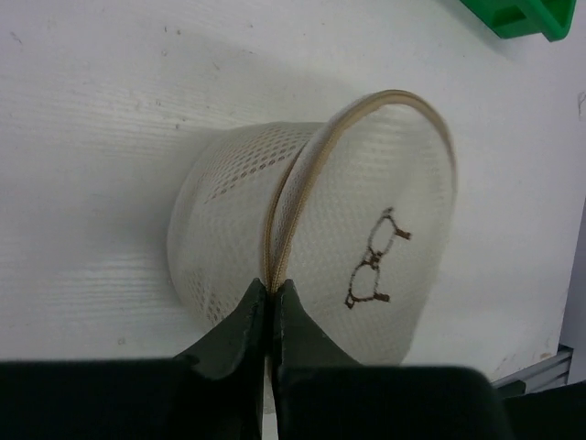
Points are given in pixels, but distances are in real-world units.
From pixel column 385, row 79 to pixel column 571, row 49 it is 40 cm.
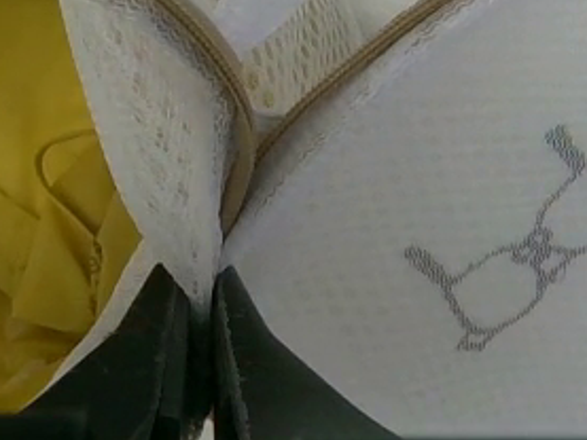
From pixel column 236, row 85 to pixel column 257, row 318 it is 3 cm.
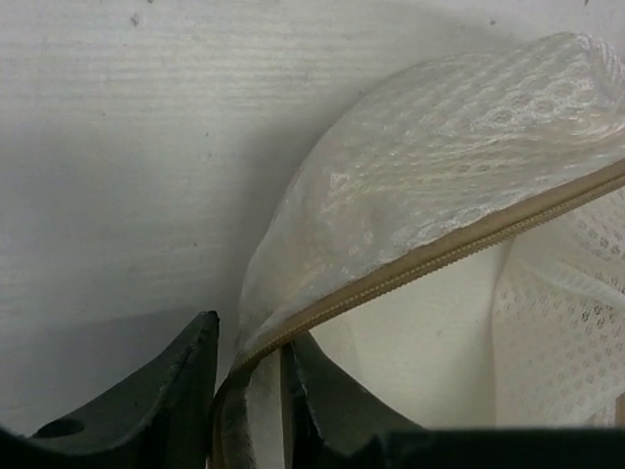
From pixel column 215, row 21 to pixel column 216, row 177 it is 4 cm.
